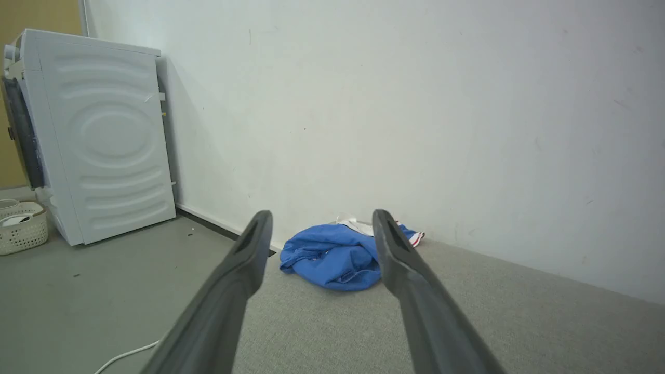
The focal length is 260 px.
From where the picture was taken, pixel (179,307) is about 83 centimetres away.
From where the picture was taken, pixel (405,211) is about 75 centimetres away.
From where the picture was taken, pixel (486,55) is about 57 centimetres away.
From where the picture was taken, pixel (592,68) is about 47 centimetres away.
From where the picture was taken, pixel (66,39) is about 94 centimetres away.
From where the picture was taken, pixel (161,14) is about 125 centimetres away.
